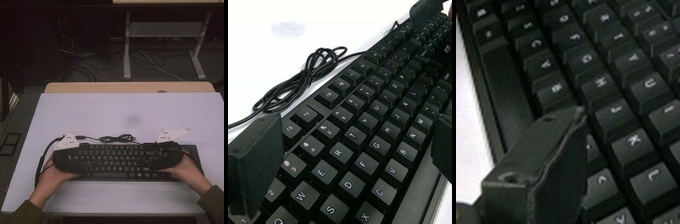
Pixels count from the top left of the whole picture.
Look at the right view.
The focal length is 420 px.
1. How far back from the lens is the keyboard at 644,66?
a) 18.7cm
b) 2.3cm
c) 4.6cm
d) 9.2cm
a
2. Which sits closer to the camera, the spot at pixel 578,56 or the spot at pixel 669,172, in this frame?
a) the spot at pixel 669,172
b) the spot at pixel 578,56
a
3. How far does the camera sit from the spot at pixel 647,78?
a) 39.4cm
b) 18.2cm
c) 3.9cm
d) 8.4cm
b
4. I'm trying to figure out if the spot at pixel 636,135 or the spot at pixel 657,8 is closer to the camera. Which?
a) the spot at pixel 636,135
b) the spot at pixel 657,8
a
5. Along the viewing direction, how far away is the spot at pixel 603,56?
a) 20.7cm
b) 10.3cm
a
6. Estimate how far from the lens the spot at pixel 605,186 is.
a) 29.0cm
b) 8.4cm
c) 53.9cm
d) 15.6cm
d
